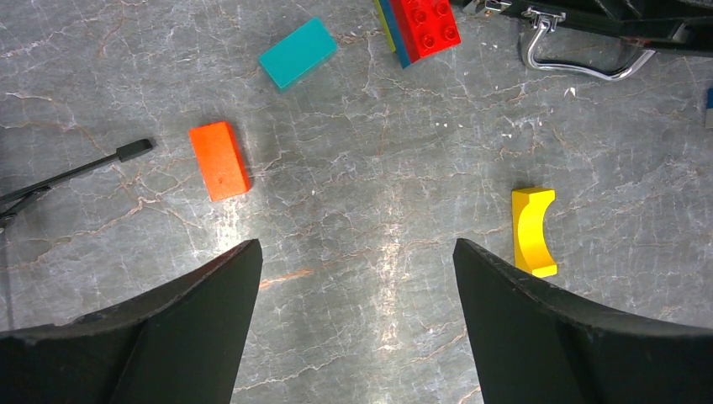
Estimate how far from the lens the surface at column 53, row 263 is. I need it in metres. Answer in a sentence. It's roughly 0.257 m from the lens.
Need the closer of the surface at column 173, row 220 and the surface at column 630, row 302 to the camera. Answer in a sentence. The surface at column 173, row 220 is closer.
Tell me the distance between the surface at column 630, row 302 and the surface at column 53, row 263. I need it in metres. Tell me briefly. Around 0.512 m.
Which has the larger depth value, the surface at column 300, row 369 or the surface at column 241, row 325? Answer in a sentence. The surface at column 300, row 369, it's more distant.
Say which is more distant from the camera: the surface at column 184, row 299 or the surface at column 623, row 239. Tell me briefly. The surface at column 623, row 239, I'd say.
